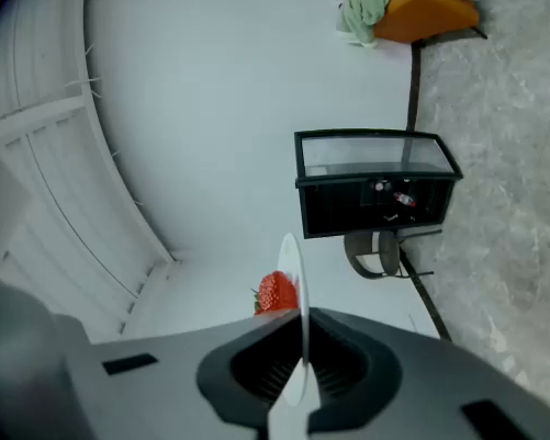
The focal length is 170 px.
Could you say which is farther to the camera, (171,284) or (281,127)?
(171,284)

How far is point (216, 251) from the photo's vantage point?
6.389 feet

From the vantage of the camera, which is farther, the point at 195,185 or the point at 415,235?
the point at 195,185

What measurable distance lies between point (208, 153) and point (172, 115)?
429 mm

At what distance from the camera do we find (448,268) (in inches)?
31.35

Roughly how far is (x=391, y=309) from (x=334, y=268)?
0.62 metres

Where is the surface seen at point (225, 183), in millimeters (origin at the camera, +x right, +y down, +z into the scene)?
(-443, -320, 1469)

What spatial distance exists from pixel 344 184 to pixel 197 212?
1.41m

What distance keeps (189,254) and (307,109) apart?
1.99m

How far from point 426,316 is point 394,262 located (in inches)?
21.36

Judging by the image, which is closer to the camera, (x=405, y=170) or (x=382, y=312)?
(x=405, y=170)

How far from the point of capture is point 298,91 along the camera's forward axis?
1.01 metres

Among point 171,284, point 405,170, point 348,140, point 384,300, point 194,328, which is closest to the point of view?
point 405,170

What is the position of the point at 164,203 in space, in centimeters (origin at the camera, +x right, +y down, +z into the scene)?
(-115.5, -16.9, 161.9)

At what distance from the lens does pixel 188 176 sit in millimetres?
1444

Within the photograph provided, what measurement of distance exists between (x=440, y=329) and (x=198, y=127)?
249.8 cm

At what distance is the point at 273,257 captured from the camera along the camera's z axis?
1.75 metres

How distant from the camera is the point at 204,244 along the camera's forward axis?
74.92 inches

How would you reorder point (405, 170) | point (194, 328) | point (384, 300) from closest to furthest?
1. point (405, 170)
2. point (384, 300)
3. point (194, 328)

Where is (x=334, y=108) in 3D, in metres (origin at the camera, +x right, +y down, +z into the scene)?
(0.412, -0.845, 1.049)

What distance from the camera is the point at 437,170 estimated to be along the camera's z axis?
695 mm

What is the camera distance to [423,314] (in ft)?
2.86

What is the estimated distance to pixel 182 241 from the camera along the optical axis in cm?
190.6
